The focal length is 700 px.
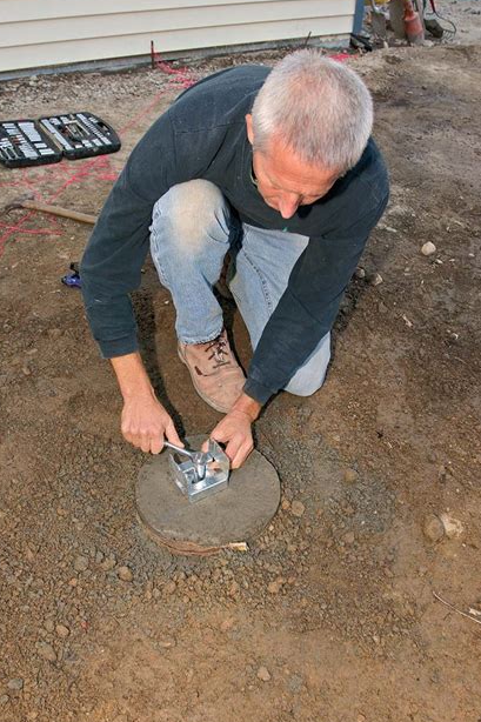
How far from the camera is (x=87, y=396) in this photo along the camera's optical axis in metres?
2.51

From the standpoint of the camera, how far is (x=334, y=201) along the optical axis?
2030 millimetres

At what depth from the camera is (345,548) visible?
2.10 meters

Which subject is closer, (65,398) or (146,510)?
(146,510)

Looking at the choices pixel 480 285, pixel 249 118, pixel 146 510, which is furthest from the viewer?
pixel 480 285

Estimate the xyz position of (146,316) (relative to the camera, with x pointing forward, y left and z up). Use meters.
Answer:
(2.87, 0.39, 0.18)

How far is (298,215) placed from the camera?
2.11m

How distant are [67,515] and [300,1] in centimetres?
523

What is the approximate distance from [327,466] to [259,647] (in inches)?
27.4

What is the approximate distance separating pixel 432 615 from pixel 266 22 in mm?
5267

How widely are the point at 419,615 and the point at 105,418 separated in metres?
1.21

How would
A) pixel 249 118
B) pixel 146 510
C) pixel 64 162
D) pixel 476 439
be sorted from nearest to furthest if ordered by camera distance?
pixel 249 118, pixel 146 510, pixel 476 439, pixel 64 162

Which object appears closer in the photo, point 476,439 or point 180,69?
point 476,439

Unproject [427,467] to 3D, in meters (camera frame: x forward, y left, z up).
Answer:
(2.36, -0.64, -0.36)

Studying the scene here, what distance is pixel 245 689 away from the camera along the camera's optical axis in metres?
1.75

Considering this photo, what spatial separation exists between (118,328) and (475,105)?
434 cm

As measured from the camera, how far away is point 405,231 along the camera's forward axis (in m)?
3.65

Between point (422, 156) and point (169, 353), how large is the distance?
260cm

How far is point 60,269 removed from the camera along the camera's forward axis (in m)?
3.13

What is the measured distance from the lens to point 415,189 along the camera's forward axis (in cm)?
407

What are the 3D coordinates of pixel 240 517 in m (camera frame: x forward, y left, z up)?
(2.12, 0.00, -0.48)

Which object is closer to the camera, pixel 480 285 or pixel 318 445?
pixel 318 445

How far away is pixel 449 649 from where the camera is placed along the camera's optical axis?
73.6 inches
